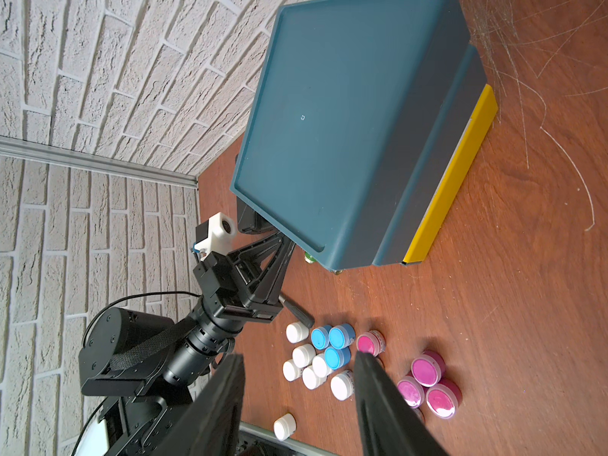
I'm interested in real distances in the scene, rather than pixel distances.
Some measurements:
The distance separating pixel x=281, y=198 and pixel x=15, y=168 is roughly 32.9 in.
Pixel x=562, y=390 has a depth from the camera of 10.6 in.
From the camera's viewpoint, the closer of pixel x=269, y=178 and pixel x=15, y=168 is pixel x=269, y=178.
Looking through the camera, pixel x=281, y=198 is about 10.0 in away.
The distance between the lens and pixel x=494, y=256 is 12.3 in.
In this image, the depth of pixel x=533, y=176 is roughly 11.4 in.
